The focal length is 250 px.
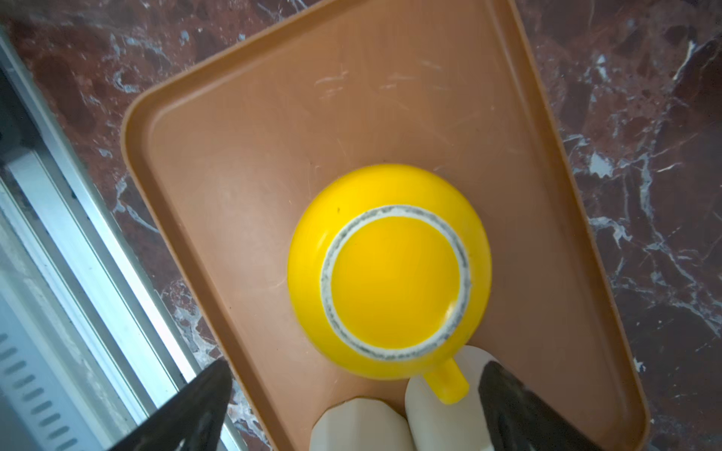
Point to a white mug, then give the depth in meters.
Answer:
[425, 414], 0.162 meters

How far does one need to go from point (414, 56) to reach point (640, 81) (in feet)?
0.553

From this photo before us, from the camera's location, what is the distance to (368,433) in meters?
0.177

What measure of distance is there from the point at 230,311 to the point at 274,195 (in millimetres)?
86

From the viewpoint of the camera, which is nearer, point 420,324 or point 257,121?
point 420,324

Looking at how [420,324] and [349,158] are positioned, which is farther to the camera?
[349,158]

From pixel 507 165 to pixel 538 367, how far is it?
15.2 centimetres

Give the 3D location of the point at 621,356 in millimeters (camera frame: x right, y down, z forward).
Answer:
(210, 94, 197)

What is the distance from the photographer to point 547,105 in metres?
0.171

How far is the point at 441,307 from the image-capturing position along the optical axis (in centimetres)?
8.7

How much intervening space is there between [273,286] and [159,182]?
0.104m

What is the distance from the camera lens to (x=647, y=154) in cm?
19.2

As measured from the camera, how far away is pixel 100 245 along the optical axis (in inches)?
7.18

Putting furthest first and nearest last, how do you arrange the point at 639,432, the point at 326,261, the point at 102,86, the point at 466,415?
the point at 639,432 → the point at 102,86 → the point at 466,415 → the point at 326,261

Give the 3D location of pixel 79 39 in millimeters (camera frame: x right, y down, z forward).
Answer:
(-181, -117, 169)

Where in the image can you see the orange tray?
[234, 116]

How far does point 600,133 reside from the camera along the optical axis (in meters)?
0.189

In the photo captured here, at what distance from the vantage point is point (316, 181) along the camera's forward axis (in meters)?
0.181

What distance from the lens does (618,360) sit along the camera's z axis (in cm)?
20.0

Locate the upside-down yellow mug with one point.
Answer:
(390,270)
